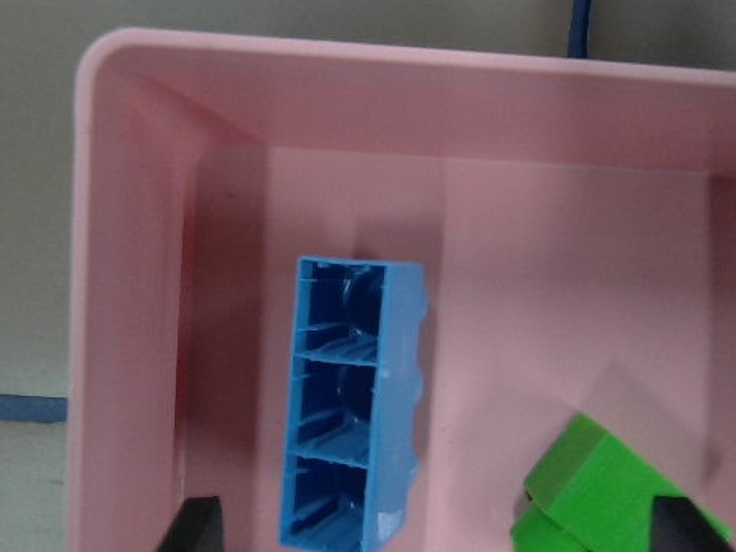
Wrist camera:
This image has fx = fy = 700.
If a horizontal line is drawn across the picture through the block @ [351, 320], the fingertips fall below it.
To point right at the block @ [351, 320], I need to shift 2.7 cm to the left and 2.1 cm up.
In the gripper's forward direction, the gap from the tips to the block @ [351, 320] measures 10.6 cm.
